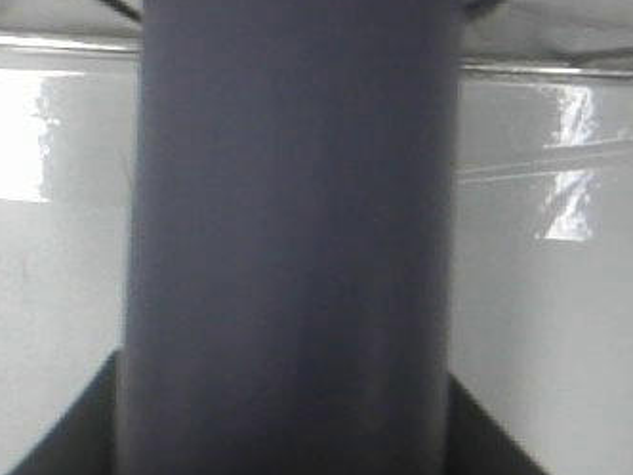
> the depth at the spot at x=130, y=430?
A: 0.152 m B: 0.088 m
B: 0.088 m
> camera to the brush handle seen at x=296, y=227 distance pls
A: 0.129 m B: 0.050 m C: 0.081 m D: 0.031 m
C: 0.081 m
> Camera distance of the spot at x=612, y=458?
A: 0.023 m B: 0.100 m C: 0.207 m D: 0.048 m
C: 0.207 m
